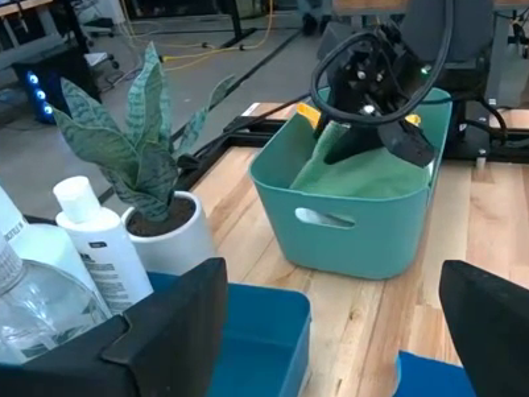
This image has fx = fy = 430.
What lateral offset do the fingertips have to make up to be aligned with the blue tray at pixel (263,360) (m)? Positive means left.

0.045

How far should you strafe to line up with the white bottle at pixel (90,222) (m)? Use signs: + is left.

0.179

Along the line the hand is pointing, how far ahead of the fingertips does the blue tray at pixel (263,360) lie (m)?

0.225

the depth at the green cloth at pixel (371,176) (m)?

0.449

Still short of the white bottle at pixel (90,222) after the jaws advance 0.41 metres straight ahead?

Nope.

Before grasping the green cloth at pixel (371,176), should you move the gripper right?

Yep.

